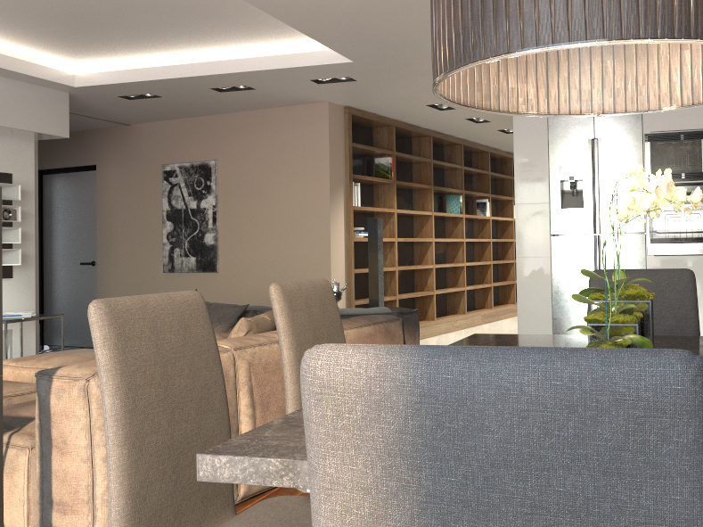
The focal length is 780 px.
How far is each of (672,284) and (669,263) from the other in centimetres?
451

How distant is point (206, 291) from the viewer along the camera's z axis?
851 cm

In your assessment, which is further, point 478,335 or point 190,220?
point 190,220

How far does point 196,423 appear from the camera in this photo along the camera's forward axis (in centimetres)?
179

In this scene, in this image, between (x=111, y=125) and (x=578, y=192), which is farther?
(x=111, y=125)

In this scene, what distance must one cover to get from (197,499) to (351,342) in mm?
2293

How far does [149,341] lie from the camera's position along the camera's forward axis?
1.70 meters

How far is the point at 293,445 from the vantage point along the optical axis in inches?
47.7

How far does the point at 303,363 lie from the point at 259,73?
5972 millimetres

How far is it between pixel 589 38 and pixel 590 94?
0.52m

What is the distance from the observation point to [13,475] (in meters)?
3.00

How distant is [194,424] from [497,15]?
108cm

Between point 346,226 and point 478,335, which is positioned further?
point 346,226

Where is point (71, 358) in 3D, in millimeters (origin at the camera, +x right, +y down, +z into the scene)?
(-1728, 583, 5210)

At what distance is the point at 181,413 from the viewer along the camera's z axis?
1746mm

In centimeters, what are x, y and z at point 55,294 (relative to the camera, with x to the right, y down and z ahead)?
(-346, 36, 985)

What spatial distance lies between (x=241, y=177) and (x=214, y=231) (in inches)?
25.1

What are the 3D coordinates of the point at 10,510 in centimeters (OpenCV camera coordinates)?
(-119, 87, 301)

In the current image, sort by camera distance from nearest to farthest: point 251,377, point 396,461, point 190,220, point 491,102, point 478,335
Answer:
point 396,461, point 491,102, point 478,335, point 251,377, point 190,220

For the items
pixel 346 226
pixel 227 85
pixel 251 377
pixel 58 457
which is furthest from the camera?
pixel 346 226

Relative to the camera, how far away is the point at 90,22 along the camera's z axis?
5735mm

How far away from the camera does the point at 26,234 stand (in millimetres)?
7368

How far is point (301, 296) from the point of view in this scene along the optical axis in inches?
92.5
